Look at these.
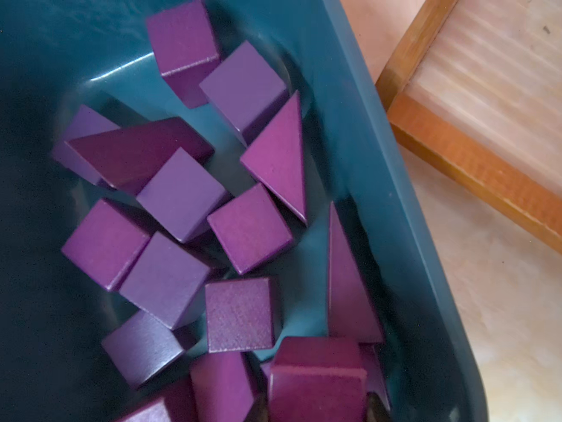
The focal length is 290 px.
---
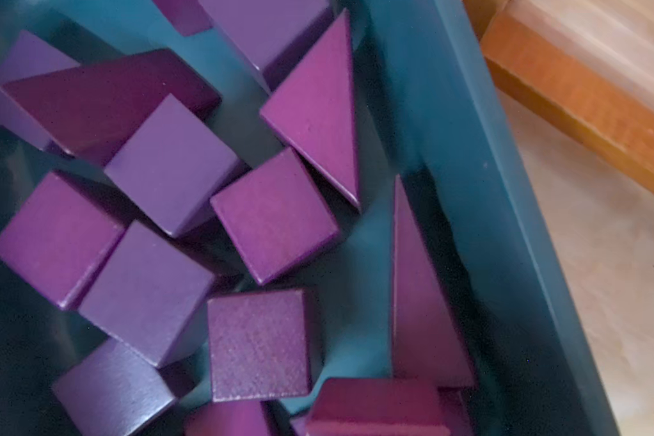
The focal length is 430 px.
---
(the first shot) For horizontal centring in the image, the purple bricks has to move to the right.
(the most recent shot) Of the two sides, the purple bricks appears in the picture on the left.
